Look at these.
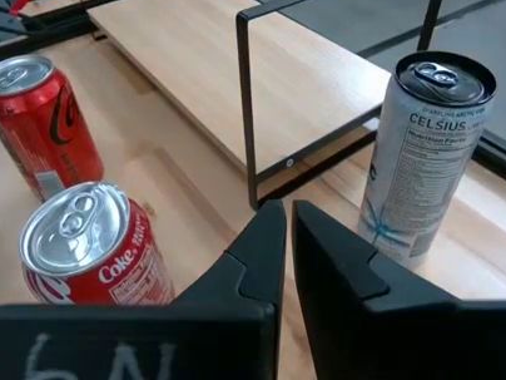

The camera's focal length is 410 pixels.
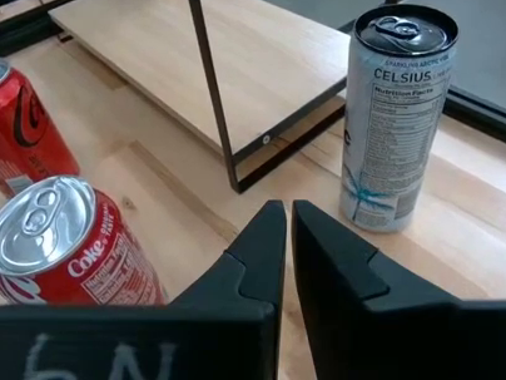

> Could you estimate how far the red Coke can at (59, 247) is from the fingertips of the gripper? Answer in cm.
12.5cm
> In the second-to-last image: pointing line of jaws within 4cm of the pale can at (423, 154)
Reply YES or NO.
NO
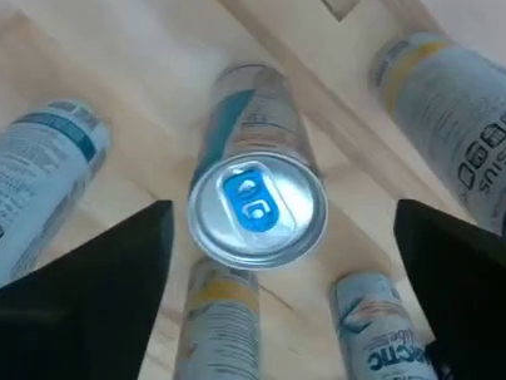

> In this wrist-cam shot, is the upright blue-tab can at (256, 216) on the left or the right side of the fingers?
Left
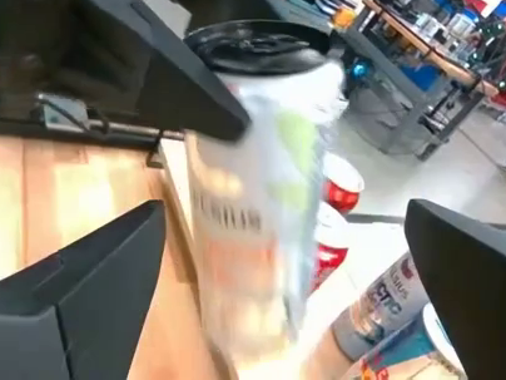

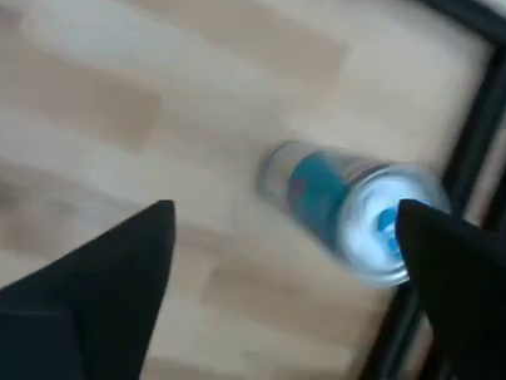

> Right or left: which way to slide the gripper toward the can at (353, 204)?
Right
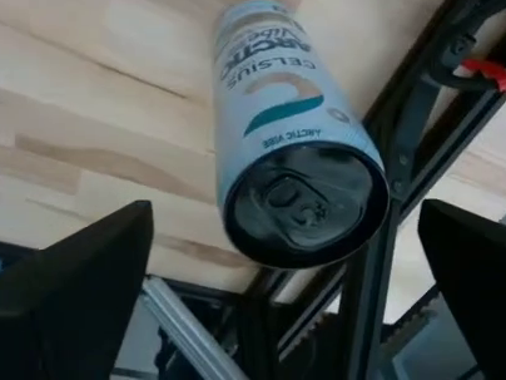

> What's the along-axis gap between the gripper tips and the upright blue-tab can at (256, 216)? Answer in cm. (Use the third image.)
3.7cm
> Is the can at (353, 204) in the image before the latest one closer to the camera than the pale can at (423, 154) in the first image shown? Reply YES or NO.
YES
